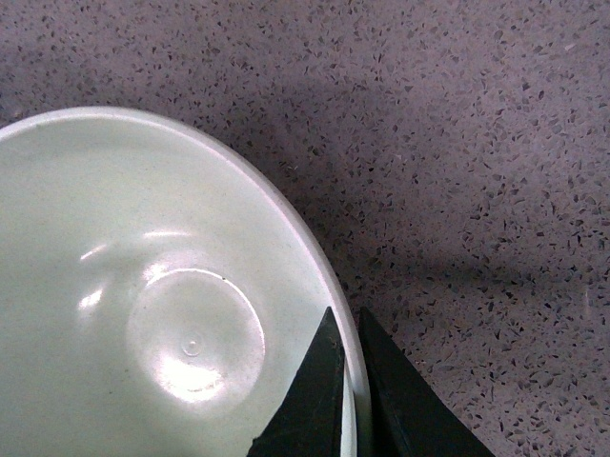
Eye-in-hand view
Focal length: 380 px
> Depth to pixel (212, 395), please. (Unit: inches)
5.3 inches
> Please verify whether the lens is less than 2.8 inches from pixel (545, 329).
No
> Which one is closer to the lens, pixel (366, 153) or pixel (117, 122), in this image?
Pixel (117, 122)
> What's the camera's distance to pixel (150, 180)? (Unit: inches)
4.5 inches
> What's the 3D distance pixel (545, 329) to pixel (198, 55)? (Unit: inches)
6.5 inches
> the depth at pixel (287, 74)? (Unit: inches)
5.9 inches
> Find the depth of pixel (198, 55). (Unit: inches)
6.1 inches
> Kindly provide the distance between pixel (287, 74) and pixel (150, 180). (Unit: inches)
2.8 inches
